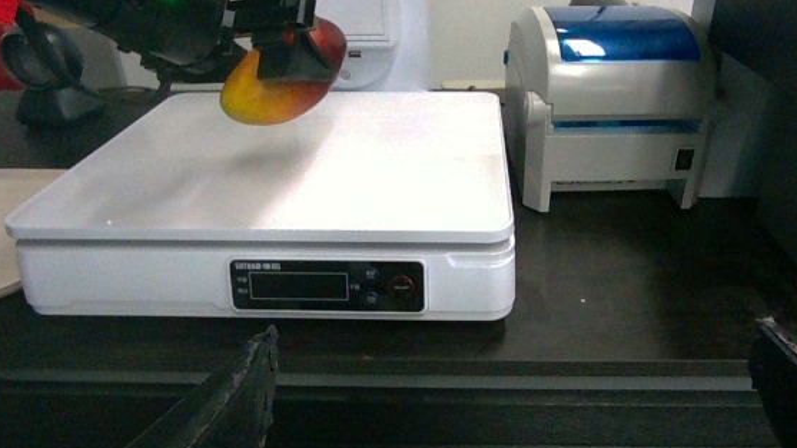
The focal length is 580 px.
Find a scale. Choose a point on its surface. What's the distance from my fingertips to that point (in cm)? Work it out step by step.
Where the fingertips would meet: at (502, 349), depth: about 10.1 cm
Scale: at (301, 171), depth: about 45.8 cm
Ahead = object depth - fingertip depth = 45.8 - 10.1 = 35.7 cm
Right of the fingertips: about -12.8 cm
Down from the fingertips: about -6.1 cm
Distance = sqrt(ahead^2 + right^2 + down^2) = sqrt(35.7^2 + (-12.8)^2 + (-6.1)^2) = 38.4 cm
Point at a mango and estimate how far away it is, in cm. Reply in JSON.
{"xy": [274, 90], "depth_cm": 38.6}
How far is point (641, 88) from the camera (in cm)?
51.5
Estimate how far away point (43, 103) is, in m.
0.776
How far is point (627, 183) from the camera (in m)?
0.582
